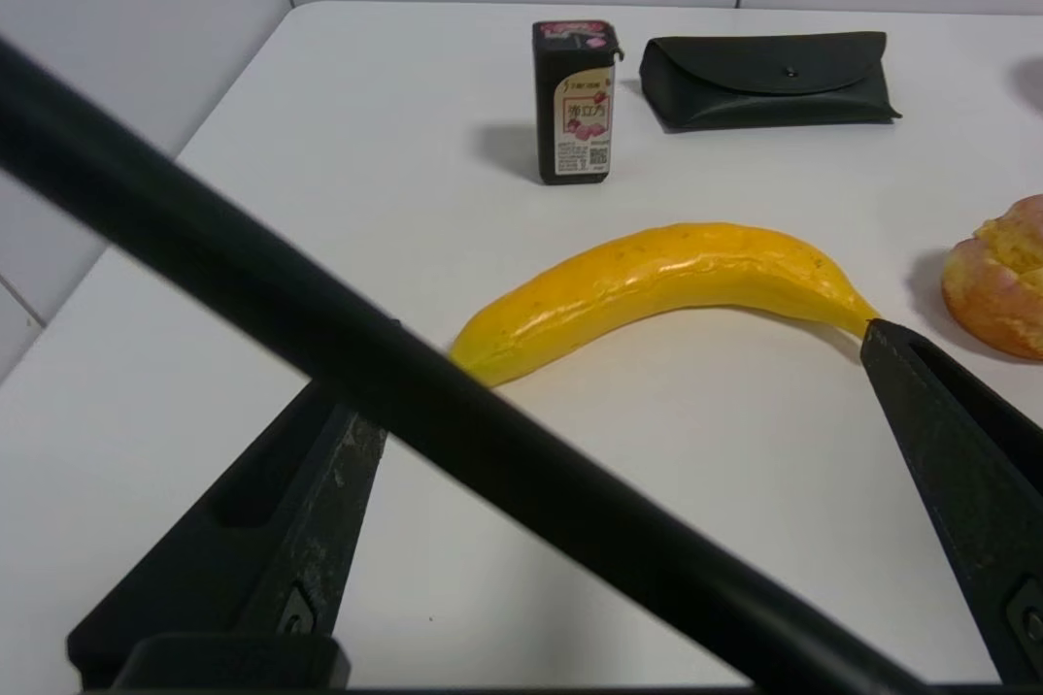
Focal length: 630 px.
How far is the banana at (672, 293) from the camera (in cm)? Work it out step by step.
Physical size ≈ 16.9 cm
Opposite edges: (468, 321), (841, 271)
Apparent size = √((841 − 468)² + (321 − 271)²) = 376 px
Depth = focal length × physical size / apparent size = 630 × 16.9 / 376 = 28.3 cm
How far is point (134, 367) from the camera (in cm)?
27.6
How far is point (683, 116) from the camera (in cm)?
40.8
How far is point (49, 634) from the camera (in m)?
0.201
